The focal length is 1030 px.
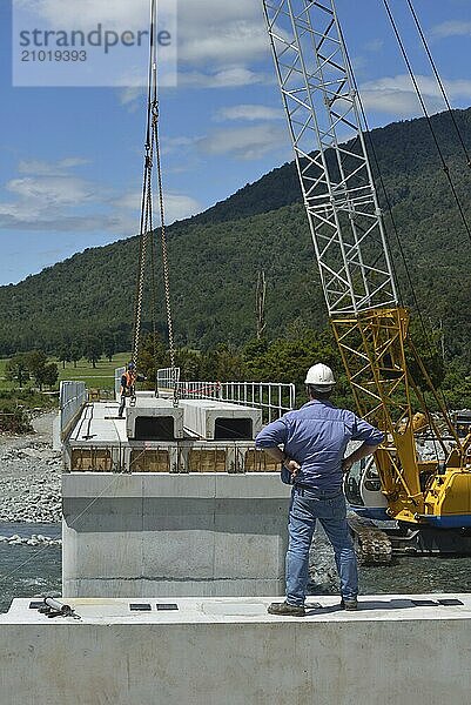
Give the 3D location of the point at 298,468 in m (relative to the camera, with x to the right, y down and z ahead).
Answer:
(0.51, 0.92, 8.22)

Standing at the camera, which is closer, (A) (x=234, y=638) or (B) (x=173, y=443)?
(A) (x=234, y=638)

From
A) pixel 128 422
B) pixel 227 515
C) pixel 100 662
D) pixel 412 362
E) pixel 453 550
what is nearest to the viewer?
pixel 100 662

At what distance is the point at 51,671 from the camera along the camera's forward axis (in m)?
7.56

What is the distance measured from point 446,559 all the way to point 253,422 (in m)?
10.8

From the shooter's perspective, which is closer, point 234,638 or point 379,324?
point 234,638

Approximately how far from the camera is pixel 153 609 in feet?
26.6

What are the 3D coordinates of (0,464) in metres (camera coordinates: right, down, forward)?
(-11.87, 5.67, 52.12)

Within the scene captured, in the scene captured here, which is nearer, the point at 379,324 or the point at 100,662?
the point at 100,662

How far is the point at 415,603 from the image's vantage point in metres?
8.48

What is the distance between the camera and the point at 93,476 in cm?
1784

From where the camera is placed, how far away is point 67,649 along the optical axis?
7.59 meters

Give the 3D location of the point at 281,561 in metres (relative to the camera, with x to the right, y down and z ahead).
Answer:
(0.81, 3.69, 18.25)

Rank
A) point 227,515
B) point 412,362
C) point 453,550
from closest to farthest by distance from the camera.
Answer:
point 227,515, point 453,550, point 412,362

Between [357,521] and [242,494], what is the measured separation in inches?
616

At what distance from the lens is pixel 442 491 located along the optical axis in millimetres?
30250

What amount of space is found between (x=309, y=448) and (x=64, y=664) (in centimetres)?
248

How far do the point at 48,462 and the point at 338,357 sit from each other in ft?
83.0

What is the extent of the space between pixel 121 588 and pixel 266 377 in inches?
2154

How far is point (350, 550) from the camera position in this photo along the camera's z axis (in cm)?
841

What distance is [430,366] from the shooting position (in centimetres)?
7169

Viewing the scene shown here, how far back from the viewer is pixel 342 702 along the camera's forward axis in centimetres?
776

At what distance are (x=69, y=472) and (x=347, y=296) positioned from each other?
1672cm
